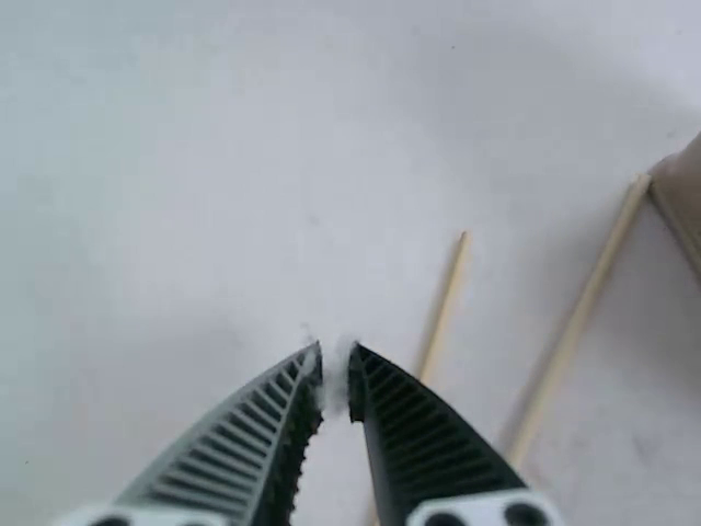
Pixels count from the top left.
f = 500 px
**Depth-wise, the spot at (510, 432) or the spot at (363, 171): which comes first?
1: the spot at (510, 432)
2: the spot at (363, 171)**
1: the spot at (510, 432)

**Which object lies further away from the lens, the spot at (252, 462) or the spot at (228, 110)?
1: the spot at (228, 110)
2: the spot at (252, 462)**
1: the spot at (228, 110)

**Please tell me the depth of the spot at (267, 141) as seen from the camera.
1: 0.34 m
2: 0.22 m
3: 0.14 m
4: 0.53 m**
2: 0.22 m

**For this image, determine the depth of the spot at (477, 304).
1: 0.20 m
2: 0.03 m
3: 0.11 m
4: 0.06 m**
1: 0.20 m

**Estimate, in the real 3D scene, the distance from the spot at (424, 251) to the spot at (510, 432).
1: 0.08 m
2: 0.05 m**
1: 0.08 m

**How far into the scene is the spot at (424, 251), counting from the camera?
1: 0.05 m
2: 0.10 m
3: 0.21 m
4: 0.43 m**
3: 0.21 m

**Give the 3D distance separating the spot at (363, 171) and the spot at (267, 141).
1: 0.02 m
2: 0.01 m
3: 0.05 m**
3: 0.05 m

